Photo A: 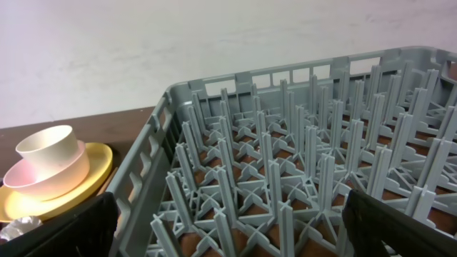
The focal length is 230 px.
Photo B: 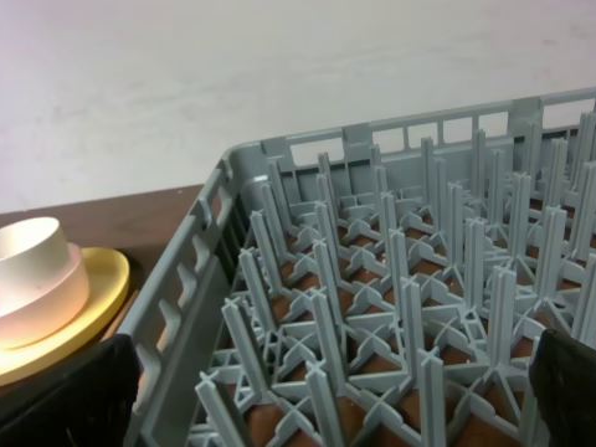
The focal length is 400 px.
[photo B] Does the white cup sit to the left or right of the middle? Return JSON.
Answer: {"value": "left"}
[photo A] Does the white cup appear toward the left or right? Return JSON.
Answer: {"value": "left"}
